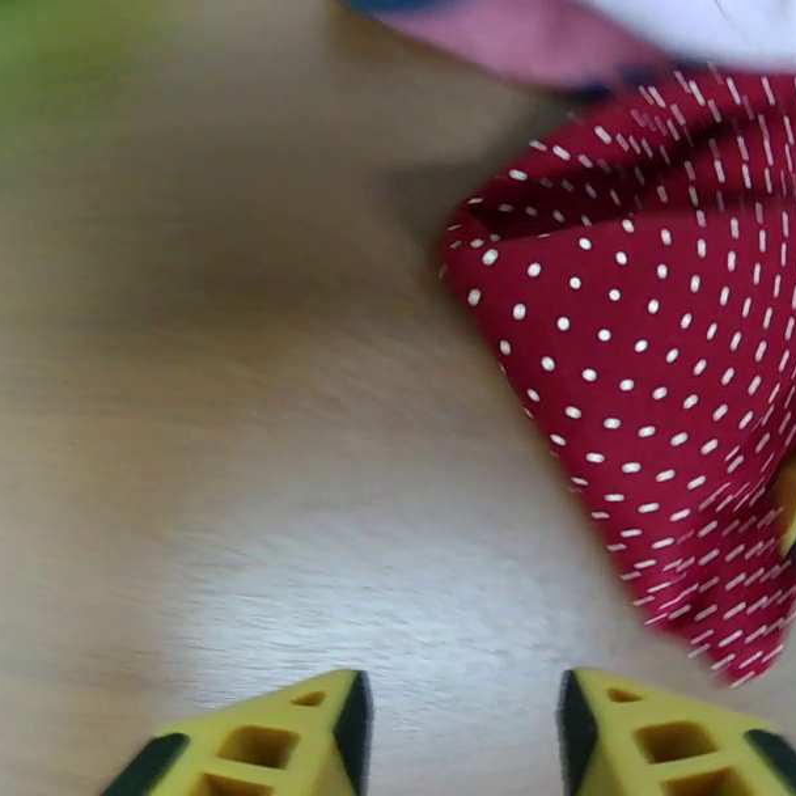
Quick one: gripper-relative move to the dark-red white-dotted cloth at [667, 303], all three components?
right by 5.9 centimetres, then up by 4.0 centimetres, then forward by 10.3 centimetres
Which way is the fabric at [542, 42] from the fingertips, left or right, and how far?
right by 2.3 centimetres
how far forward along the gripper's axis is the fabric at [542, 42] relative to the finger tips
14.5 centimetres
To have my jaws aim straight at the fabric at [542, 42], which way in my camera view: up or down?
up
